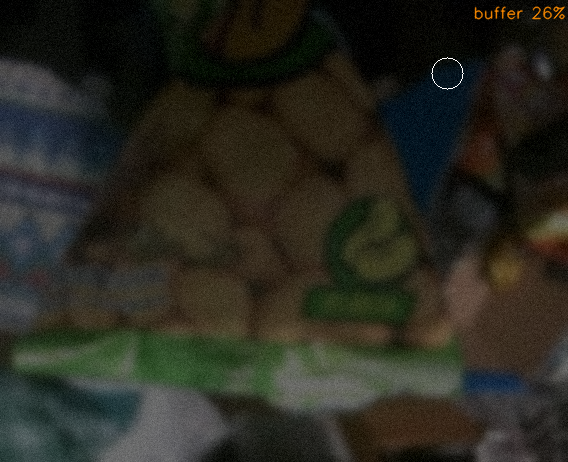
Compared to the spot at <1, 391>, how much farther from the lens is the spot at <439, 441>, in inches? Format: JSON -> {"value_in": 20.5}
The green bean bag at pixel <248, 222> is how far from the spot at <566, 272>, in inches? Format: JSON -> {"value_in": 12.6}
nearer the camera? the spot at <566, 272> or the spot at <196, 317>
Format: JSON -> {"value": "spot at <196, 317>"}
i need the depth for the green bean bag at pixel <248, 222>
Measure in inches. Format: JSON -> {"value_in": 2.5}
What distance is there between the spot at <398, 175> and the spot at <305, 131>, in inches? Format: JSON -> {"value_in": 0.6}
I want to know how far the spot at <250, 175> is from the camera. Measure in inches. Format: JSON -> {"value_in": 2.6}
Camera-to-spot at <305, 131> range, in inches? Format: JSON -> {"value_in": 2.6}
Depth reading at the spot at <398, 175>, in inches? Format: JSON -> {"value_in": 2.6}
